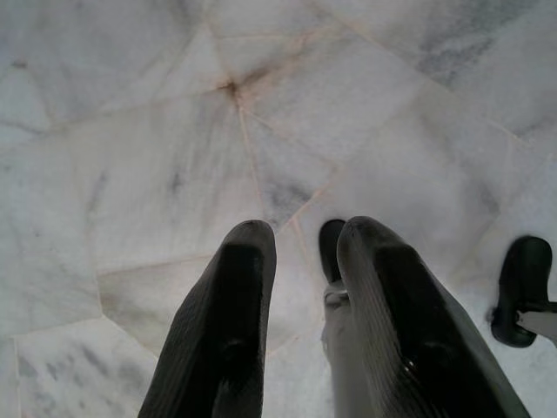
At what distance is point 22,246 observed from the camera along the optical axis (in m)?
0.766

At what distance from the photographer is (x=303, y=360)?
26.93 inches

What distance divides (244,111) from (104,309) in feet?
1.667

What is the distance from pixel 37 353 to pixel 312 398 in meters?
0.603

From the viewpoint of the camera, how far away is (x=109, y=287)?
2.431 ft

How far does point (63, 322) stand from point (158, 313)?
22.0cm

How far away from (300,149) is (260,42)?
225 millimetres

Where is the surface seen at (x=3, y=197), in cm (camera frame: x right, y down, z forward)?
(-61.0, -2.8, 76.9)

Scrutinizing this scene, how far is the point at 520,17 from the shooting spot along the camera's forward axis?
0.631m

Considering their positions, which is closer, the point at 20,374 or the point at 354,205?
the point at 354,205

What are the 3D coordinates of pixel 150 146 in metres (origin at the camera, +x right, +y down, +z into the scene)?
(-0.268, -0.129, 0.719)

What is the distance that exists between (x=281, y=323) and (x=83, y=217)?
18.57 inches

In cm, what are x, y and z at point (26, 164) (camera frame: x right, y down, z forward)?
(-55.5, -10.0, 76.1)

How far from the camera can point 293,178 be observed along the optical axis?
68.2 cm

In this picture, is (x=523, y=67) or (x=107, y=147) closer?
(x=523, y=67)

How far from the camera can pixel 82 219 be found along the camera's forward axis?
0.745m

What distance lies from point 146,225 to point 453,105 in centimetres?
64.0

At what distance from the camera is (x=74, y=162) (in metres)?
0.744

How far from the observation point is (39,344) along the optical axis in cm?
76.7

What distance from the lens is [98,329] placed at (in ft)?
2.451
